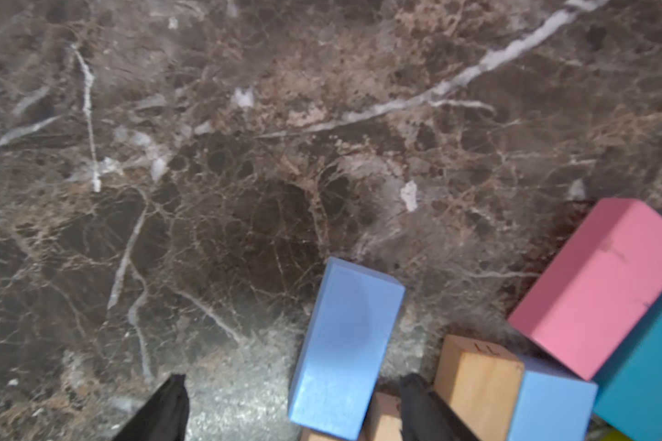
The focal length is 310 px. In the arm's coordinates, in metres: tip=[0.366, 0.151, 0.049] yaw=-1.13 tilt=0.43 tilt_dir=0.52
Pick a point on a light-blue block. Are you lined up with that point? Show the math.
Light-blue block: pixel (345, 351)
Where the gripper would land: (296, 350)
Error right in the picture ≈ 0.018 m
Error up in the picture ≈ 0.001 m
Picture right, in the arm's axes = (cos(yaw), sin(yaw)) = (cos(-1.13), sin(-1.13)) = (0.427, -0.904)
Picture up, in the arm's axes = (-sin(yaw), cos(yaw)) = (0.904, 0.427)
Move = error right · picture right + error up · picture up = 0.018 · (0.427, -0.904) + 0.001 · (0.904, 0.427) = (0.009, -0.016) m
Goal = tip + move = (0.366, 0.151) + (0.009, -0.016) = (0.375, 0.135) m
Distance to move = √(0.009² + (-0.016)²) = 0.018 m
Lined up (within 0.02 m)? 0.018 < 0.02, so yes
